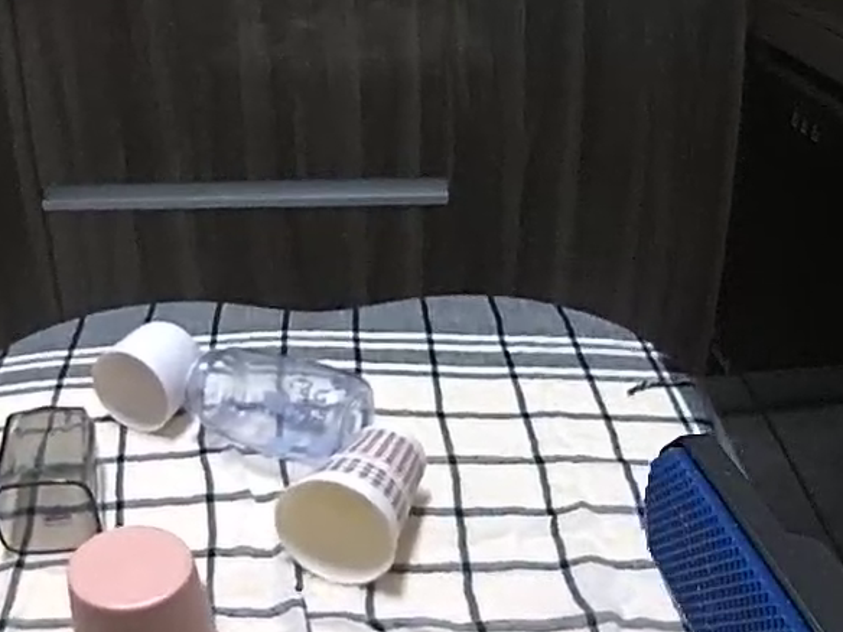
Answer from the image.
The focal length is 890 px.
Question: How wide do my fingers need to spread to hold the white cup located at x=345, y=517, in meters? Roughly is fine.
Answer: I'd estimate 0.07 meters.

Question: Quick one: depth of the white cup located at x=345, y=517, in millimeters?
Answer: Maybe 483 millimeters.

